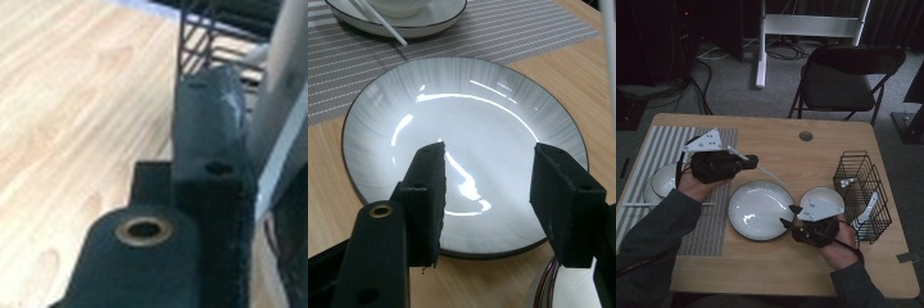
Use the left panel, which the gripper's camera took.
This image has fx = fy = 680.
| lens-to-pixel (129, 20) distance (cm) | 58 |
| pixel (97, 166) z-depth (cm) | 43 |
| z offset pixel (48, 69) from pixel (247, 194) (cm) | 43 |
| pixel (64, 269)–pixel (147, 79) distance (cm) | 19 |
| lens-to-pixel (64, 269) distance (cm) | 37 |
| shallower of pixel (48, 269) and pixel (147, 79) | pixel (48, 269) |
